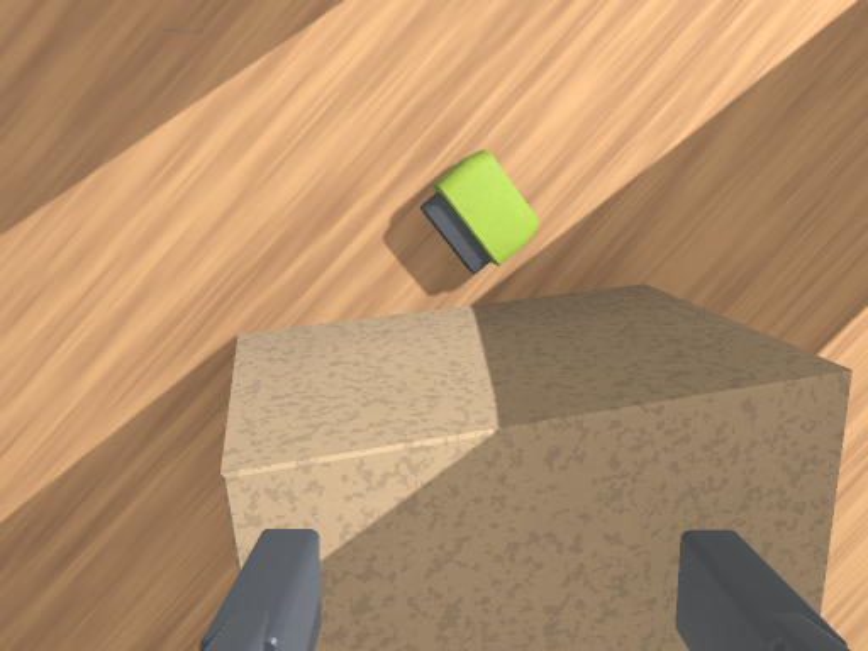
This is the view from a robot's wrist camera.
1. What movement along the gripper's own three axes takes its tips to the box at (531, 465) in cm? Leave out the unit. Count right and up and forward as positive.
(0.8, 1.5, 1.9)
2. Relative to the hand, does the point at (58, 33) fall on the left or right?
left
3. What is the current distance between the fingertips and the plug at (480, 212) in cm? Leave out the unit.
11.6
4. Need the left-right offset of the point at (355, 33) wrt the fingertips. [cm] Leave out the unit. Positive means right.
-3.4
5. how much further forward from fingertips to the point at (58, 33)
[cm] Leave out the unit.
7.2
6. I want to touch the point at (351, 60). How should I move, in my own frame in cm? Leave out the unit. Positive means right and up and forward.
(-3.6, 11.2, 9.1)
